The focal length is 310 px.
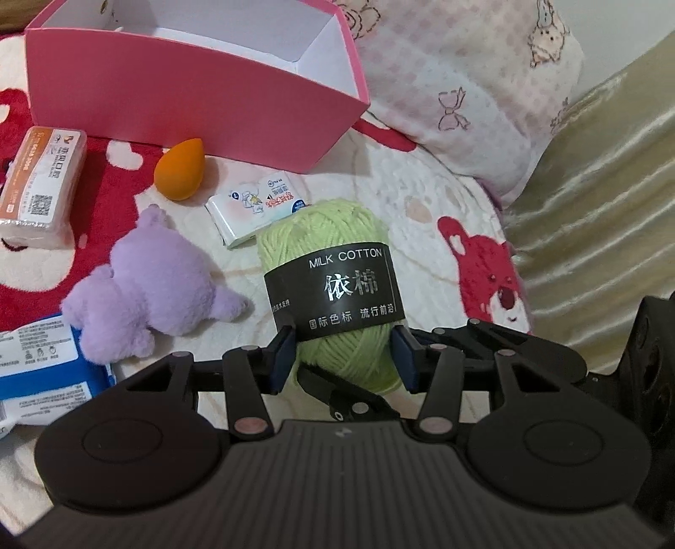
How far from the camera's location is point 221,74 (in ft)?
0.581

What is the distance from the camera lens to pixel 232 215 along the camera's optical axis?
0.230 m

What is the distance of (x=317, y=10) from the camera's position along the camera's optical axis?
0.965 ft

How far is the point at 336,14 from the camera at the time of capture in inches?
11.82

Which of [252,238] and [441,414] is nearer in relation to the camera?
[441,414]

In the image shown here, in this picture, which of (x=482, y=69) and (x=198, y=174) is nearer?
(x=198, y=174)

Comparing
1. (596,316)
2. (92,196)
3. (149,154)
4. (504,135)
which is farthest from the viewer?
(596,316)

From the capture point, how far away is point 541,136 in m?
0.464

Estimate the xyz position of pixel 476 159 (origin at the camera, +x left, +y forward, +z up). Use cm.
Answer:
(-22.1, 46.7, 16.7)

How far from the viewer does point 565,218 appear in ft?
2.284

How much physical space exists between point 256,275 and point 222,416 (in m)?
0.111

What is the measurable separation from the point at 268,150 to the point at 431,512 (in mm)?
280

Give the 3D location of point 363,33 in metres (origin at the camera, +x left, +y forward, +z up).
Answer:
(-0.029, 0.337, 0.301)

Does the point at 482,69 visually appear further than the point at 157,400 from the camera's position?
Yes

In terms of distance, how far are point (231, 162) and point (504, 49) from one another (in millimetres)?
431

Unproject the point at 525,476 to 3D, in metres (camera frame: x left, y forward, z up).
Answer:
(-0.034, 0.041, -0.040)

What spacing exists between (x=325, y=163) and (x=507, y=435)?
31.5 centimetres

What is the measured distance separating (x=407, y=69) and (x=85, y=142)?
395 mm

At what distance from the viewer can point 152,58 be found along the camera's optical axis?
0.478 ft

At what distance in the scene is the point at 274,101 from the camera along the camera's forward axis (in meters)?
0.211

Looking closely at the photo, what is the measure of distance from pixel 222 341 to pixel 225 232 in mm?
80

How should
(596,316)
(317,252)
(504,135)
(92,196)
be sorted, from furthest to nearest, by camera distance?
1. (596,316)
2. (504,135)
3. (92,196)
4. (317,252)

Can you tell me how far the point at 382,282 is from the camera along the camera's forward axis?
0.522 ft
